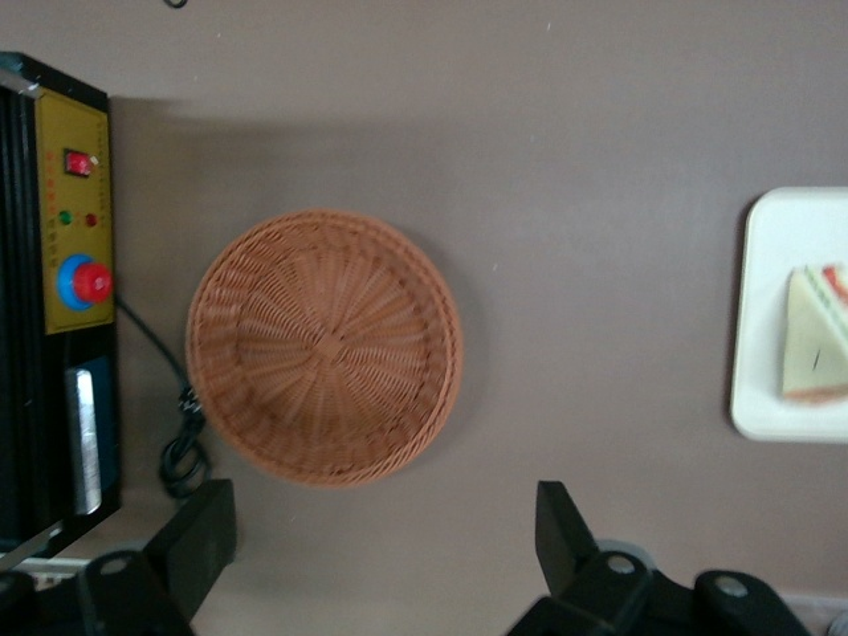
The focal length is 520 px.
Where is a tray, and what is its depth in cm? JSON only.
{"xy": [767, 319], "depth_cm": 54.8}
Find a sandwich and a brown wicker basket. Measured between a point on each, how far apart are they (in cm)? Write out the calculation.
Sandwich: at (816, 333), depth ≈ 54.6 cm
Brown wicker basket: at (325, 343), depth ≈ 57.4 cm
Offset in the image plane ≈ 53.1 cm
Depth offset = 57.4 - 54.6 = 2.8 cm
Distance = sqrt(offset in the image plane^2 + depth offset^2) = sqrt(53.1^2 + 2.8^2) = 53.2 cm
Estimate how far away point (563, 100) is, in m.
0.538
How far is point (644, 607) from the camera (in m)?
0.095
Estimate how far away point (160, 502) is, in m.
0.629
